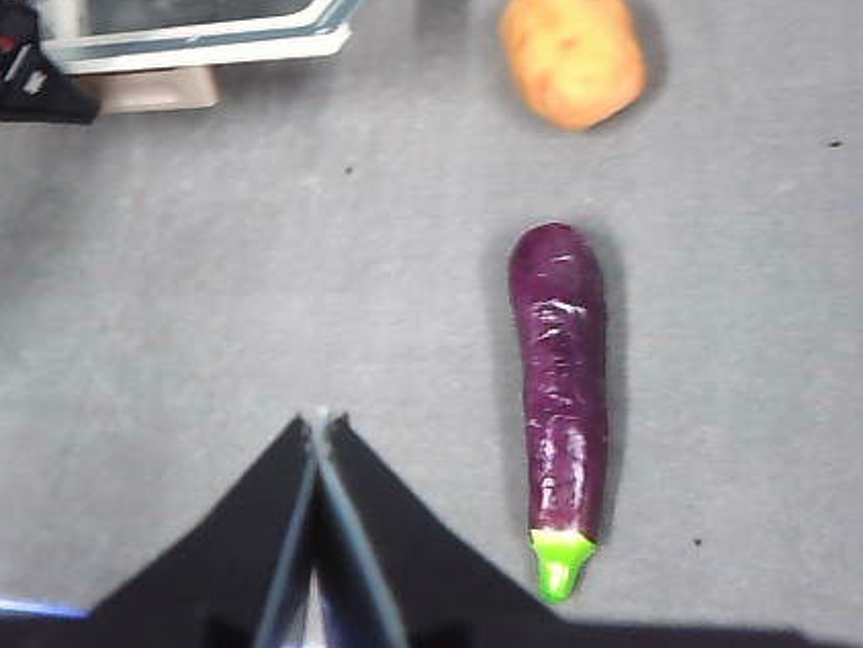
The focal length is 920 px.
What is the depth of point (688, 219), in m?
0.450
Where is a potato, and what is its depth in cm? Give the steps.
Position in the image: (565, 27)
Opposite edges: (512, 70), (632, 30)
Size in the image = √((632 − 512)² + (70 − 30)²) = 126 px
Real size ≈ 6.0 cm
Depth = focal length × real size / size in the image = 920 × 6.0 / 126 = 43.8 cm
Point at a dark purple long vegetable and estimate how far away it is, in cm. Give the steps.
Position in the image: (557, 283)
Opposite edges: (551, 223), (579, 572)
Size in the image = √((579 − 551)² + (572 − 223)²) = 350 px
Real size ≈ 15.5 cm
Depth = focal length × real size / size in the image = 920 × 15.5 / 350 = 40.7 cm
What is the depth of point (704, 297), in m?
0.431
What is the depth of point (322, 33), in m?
0.487
